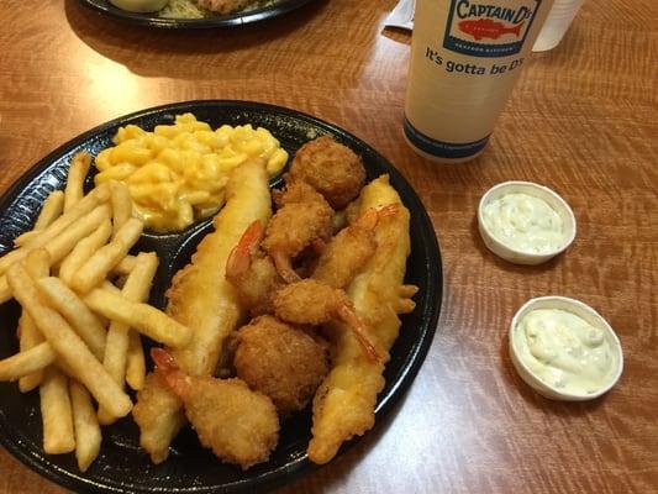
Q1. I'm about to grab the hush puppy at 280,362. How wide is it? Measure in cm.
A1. 4.8 cm.

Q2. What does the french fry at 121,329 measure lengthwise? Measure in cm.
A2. 8.9 cm.

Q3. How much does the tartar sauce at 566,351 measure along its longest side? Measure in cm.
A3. 5.9 cm.

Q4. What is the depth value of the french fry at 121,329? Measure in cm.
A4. 42.1 cm.

